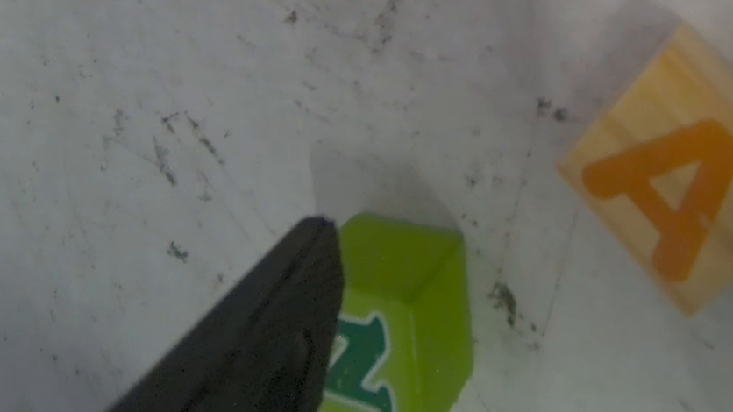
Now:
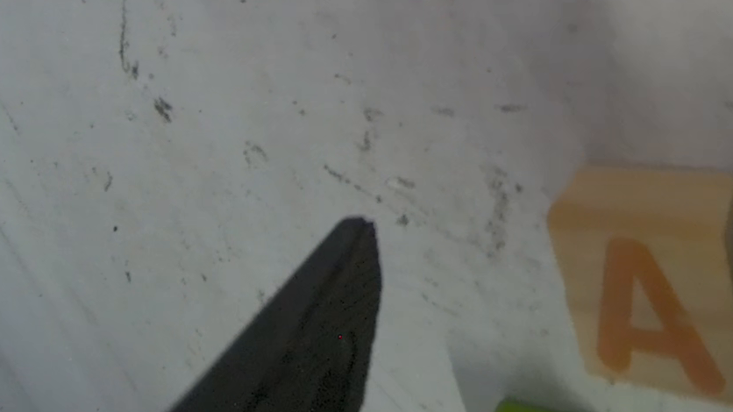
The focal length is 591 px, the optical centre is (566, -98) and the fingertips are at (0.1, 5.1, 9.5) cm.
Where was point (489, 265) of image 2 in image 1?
[372, 62]
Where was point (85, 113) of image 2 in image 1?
out of view
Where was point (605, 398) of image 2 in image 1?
[462, 201]
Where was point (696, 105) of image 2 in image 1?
out of view
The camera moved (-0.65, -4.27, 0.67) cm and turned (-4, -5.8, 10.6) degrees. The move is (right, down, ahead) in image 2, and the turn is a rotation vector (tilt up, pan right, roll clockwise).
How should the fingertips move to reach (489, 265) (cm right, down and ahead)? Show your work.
Same point in image 1: (372, 62)
Lens distortion: small
Without the rotation = (372, 62) rotated by (4, 5.8, -10.6) degrees = (466, 41)
Disparity in y = 41 - 265 = -224 px
Pixels from centre = 41 - (-98) = 139 px
Depth = (focal length * move down - pixels from centre * move ahead) / disparity = (591 * (-4.27) - 139 * 0.67) / (-224) = (-2523.57 - 93.13) / (-224) = -2616.7 / (-224) = 11.7 cm
Right of the camera: about -1.5 cm
Down from the camera: about 6.7 cm
Offset = (right, down, depth) - fingertips = (-1.5, 6.7, 11.7) - (0.1, 5.1, 9.5) = (-1.6, 1.6, 2.2) cm
Would closing now pinch that exact spot? no
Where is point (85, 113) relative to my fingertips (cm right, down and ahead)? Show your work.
Same point in image 1: out of view, so can't triangulate
Depth by eye: about 19.2 cm
Right of the camera: about -15.7 cm
Down from the camera: about 6.4 cm
Offset = (right, down, depth) - fingertips = (-15.7, 6.4, 19.2) - (0.1, 5.1, 9.5) = (-15.8, 1.3, 9.7) cm
Would closing now pinch that exact spot? no
